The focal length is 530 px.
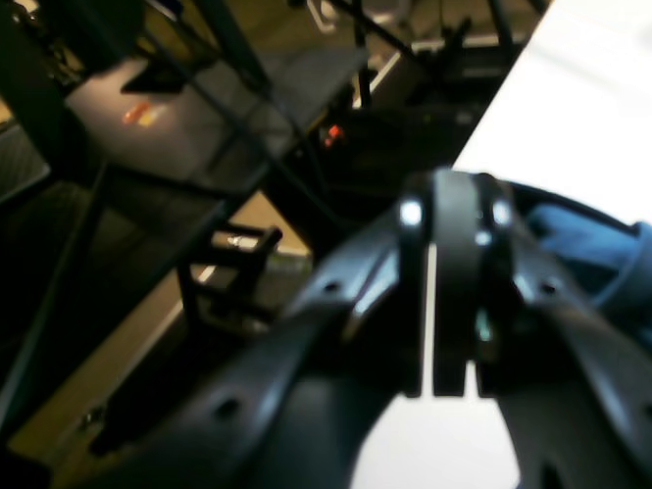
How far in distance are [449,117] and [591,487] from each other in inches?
43.45

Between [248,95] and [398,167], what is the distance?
439 millimetres

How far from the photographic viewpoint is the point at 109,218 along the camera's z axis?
70.7 centimetres

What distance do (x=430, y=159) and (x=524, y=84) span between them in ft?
1.359

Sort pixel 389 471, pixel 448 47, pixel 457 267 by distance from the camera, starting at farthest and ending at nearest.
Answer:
pixel 448 47
pixel 389 471
pixel 457 267

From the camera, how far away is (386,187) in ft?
3.376

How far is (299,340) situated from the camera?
77mm

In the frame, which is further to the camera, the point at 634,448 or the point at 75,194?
the point at 75,194

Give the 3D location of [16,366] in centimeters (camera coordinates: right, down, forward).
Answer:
(-28.1, 11.3, 56.9)

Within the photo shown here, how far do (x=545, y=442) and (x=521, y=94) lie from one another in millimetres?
607

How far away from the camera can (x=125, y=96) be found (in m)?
0.970

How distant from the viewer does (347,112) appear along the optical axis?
1327mm

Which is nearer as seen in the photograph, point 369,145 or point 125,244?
point 125,244

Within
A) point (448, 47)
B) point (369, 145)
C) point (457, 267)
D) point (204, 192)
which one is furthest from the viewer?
point (448, 47)

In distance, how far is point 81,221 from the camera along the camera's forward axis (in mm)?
700

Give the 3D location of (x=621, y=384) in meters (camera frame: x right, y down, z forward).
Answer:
(0.036, 0.017, 0.060)

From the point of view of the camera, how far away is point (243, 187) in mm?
582

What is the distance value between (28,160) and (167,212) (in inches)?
15.65

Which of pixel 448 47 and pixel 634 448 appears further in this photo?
pixel 448 47

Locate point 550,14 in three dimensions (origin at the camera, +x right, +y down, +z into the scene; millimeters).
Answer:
(318, -331, 708)

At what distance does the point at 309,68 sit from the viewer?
2.219 ft

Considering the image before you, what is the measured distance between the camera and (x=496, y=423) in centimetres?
36.1

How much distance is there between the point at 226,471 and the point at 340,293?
0.114ft
